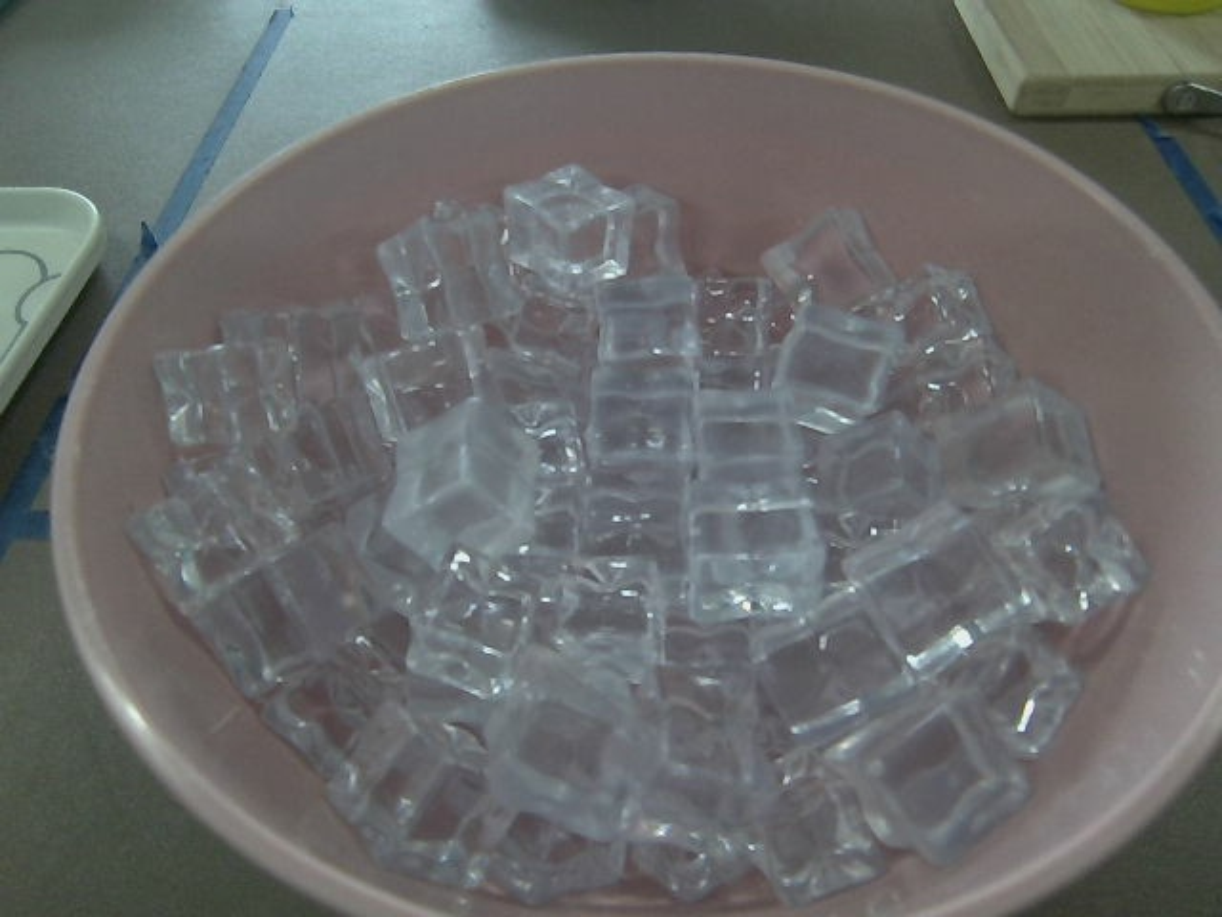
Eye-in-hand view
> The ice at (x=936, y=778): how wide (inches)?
1.0 in
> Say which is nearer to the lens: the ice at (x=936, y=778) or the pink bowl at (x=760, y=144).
the ice
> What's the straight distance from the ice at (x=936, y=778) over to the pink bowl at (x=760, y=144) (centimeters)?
15.6 cm
